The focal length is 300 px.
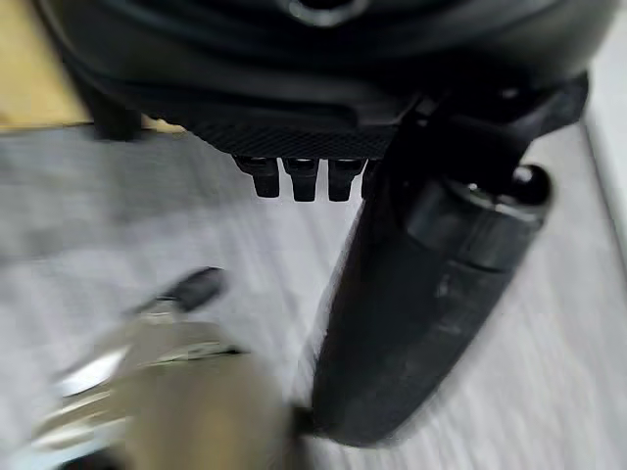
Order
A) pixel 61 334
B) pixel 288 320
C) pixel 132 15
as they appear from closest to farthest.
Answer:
1. pixel 132 15
2. pixel 61 334
3. pixel 288 320

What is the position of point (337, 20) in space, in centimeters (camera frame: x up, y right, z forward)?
(3.0, 0.2, 4.0)

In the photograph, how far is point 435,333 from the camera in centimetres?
6.4

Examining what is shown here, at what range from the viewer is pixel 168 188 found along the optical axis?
0.60 m

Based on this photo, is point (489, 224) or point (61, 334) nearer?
point (489, 224)

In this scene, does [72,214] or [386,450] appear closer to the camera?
[72,214]

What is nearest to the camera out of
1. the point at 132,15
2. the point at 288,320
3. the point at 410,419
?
the point at 132,15

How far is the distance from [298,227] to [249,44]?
0.69m

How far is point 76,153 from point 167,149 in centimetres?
14.7

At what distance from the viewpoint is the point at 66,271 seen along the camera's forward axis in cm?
52.3

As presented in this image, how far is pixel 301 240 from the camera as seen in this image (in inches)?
28.85

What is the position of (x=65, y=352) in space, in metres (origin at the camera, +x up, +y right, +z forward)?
(-0.180, -0.448, 0.513)

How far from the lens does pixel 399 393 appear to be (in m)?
0.08

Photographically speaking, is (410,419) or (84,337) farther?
(84,337)

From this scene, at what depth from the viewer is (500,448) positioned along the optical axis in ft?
3.37

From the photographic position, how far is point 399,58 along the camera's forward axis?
0.146 ft

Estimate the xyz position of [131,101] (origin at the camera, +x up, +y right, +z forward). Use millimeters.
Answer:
(27, -35, 55)

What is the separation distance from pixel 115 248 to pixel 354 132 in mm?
633

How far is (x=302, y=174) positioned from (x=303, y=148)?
0.07 metres

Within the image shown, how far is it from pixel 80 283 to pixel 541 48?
68.0 centimetres

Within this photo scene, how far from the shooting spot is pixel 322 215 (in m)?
0.77

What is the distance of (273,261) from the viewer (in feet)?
2.27

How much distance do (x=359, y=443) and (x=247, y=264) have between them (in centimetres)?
59.5
